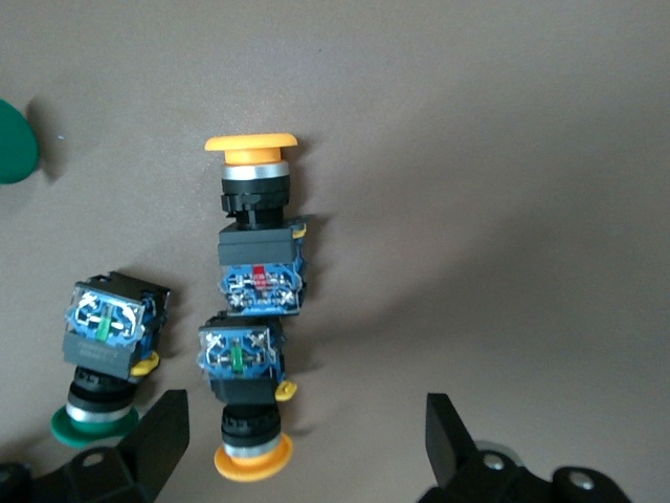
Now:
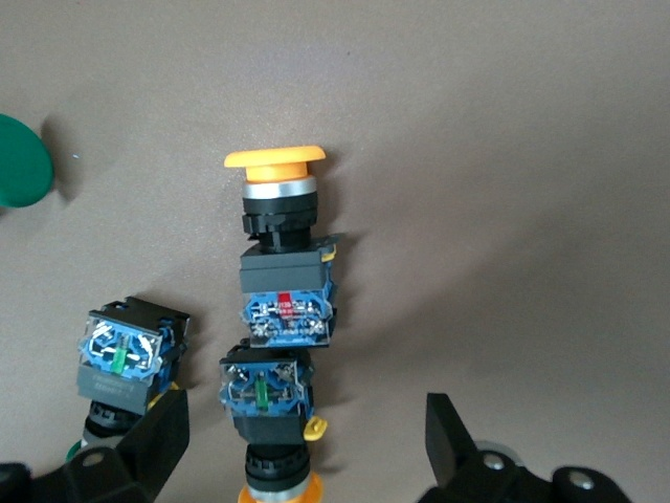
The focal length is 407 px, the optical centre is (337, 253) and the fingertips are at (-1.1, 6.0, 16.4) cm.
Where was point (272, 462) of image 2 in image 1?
[246, 421]
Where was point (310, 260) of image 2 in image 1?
[282, 236]
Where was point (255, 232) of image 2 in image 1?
[233, 210]
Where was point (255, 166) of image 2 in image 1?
[233, 150]
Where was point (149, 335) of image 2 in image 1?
[132, 305]
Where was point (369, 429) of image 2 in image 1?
[335, 393]
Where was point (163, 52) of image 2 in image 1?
[147, 42]
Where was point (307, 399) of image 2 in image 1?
[278, 365]
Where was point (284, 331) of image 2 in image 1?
[258, 301]
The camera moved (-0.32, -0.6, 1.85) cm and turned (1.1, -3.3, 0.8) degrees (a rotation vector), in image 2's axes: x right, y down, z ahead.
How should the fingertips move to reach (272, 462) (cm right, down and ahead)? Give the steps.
Match in image 1: (246, 421)
Lens distortion: small
Without the rotation = (246, 421) rotated by (-1.1, 3.3, -0.8) degrees = (272, 429)
Parallax in y = 429 − 462 = -33 px
Pixels from centre = 429 − 253 = 176 px
Depth = (focal length × move down − pixels from centre × move ahead) / parallax = (407 × (-0.6) − 176 × 1.85) / (-33) = (-244.2 − 325.6) / (-33) = -569.8 / (-33) = 17.3 cm
Right of the camera = (x − centre x) × depth / focal length = (272 − 337) × 17.3 / 407 = -2.8 cm
Down from the camera = (y − centre y) × depth / focal length = (462 − 253) × 17.3 / 407 = 8.9 cm
Offset = (right, down, depth) − fingertips = (-2.8, 8.9, 17.3) − (-1.1, 6.0, 16.4) = (-1.7, 2.9, 0.9) cm
Is that point where the fingertips would close? no
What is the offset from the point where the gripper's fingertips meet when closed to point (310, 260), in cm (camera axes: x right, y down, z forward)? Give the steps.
Match in image 1: (282, 236)
Lens distortion: small
Without the rotation = (282, 236) rotated by (-1.1, 3.3, -0.8) degrees = (306, 245)
Parallax in y = 245 − 260 = -15 px
Pixels from centre = 245 − 253 = -8 px
Depth = (focal length × move down − pixels from centre × move ahead) / parallax = (407 × (-0.6) − (-8) × 1.85) / (-15) = (-244.2 − (-14.8)) / (-15) = -229.4 / (-15) = 15.3 cm
Right of the camera = (x − centre x) × depth / focal length = (310 − 337) × 15.3 / 407 = -1.0 cm
Down from the camera = (y − centre y) × depth / focal length = (260 − 253) × 15.3 / 407 = 0.3 cm
Offset = (right, down, depth) − fingertips = (-1.0, 0.3, 15.3) − (-1.1, 6.0, 16.4) = (0.1, -5.7, -1.1) cm
Is that point where the fingertips would close? no
